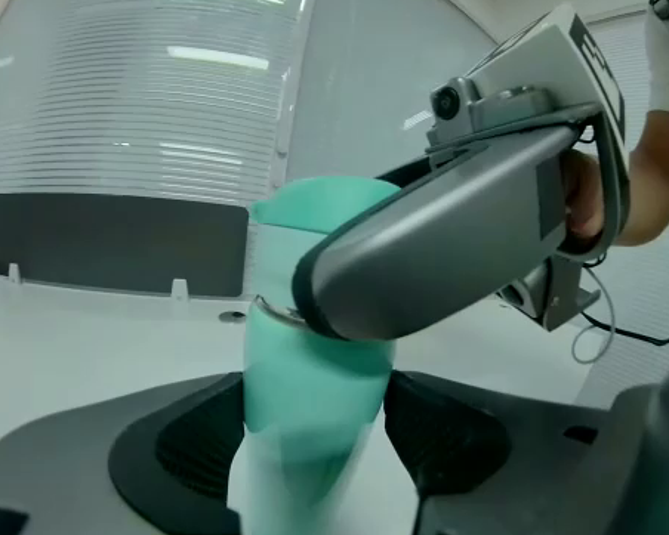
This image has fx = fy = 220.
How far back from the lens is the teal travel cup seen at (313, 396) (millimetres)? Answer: 64
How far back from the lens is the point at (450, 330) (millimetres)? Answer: 603
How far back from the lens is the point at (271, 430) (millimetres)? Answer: 70
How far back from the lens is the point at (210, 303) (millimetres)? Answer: 529
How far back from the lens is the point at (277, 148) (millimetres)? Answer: 567
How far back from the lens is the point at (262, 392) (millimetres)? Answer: 69
